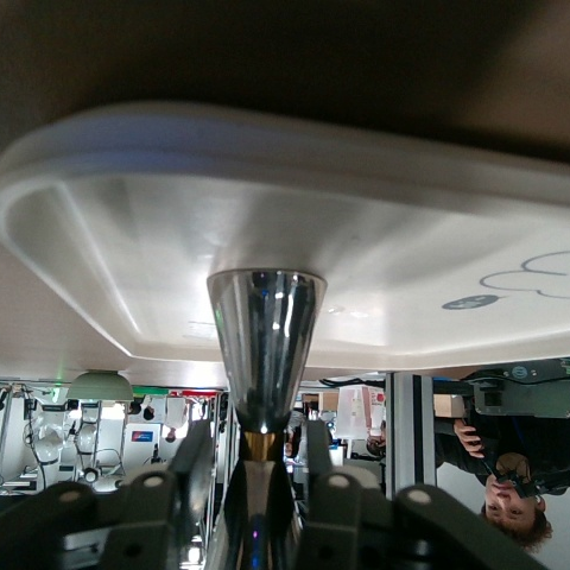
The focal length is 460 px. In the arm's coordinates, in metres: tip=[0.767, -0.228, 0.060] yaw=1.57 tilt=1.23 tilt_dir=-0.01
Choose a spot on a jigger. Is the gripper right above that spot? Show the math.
Jigger: pixel (264, 308)
Where the gripper would land: (260, 296)
Offset right in the picture ~ 0.003 m
Offset up in the picture ~ 0.039 m (measured in the arm's xy plane; from this camera angle, the point appears below the landing spot)
Picture right, in the arm's axes = (cos(yaw), sin(yaw)) = (cos(1.57), sin(1.57)) = (0.001, 1.000)
Picture up, in the arm's axes = (-sin(yaw), cos(yaw)) = (-1.000, 0.001)
Move = offset right * picture right + offset up * picture up = 0.003 * (0.001, 1.000) + 0.039 * (-1.000, 0.001) = (-0.039, 0.003) m
Target = tip + move = (0.767, -0.228) + (-0.039, 0.003) = (0.728, -0.225) m
Length of the move = sqrt((-0.039)**2 + 0.003**2) = 0.039 m
Lined up (within 0.02 m)? 0.039 >= 0.02, so no
